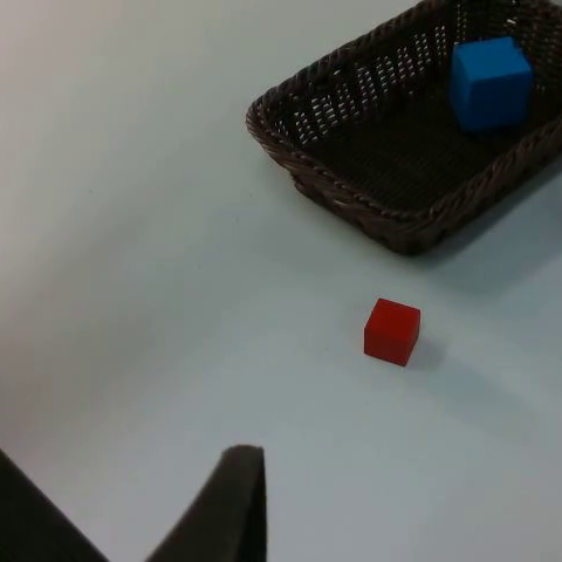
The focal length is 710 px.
Do you know how wide the large blue block seen at 492,82 is? Reply in plain English. Measured across, the large blue block seen at 492,82 comes to 6.7 centimetres.
The red block seen at 392,331 is how far from the camera? Reply in plain English. The range from the camera to the red block seen at 392,331 is 45.4 centimetres.
